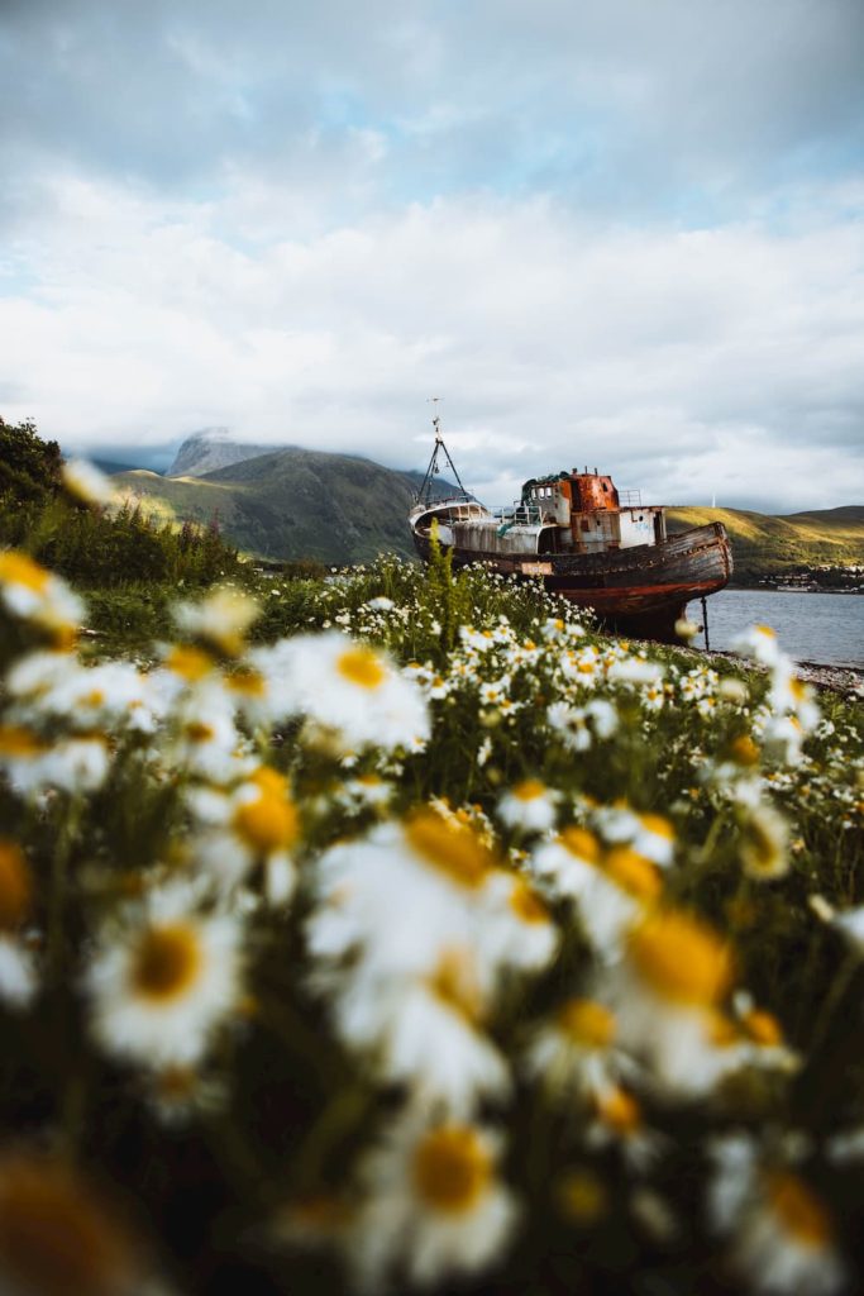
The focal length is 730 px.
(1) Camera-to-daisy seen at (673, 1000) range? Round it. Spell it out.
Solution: eleven centimetres
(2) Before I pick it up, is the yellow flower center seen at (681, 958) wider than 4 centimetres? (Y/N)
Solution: N
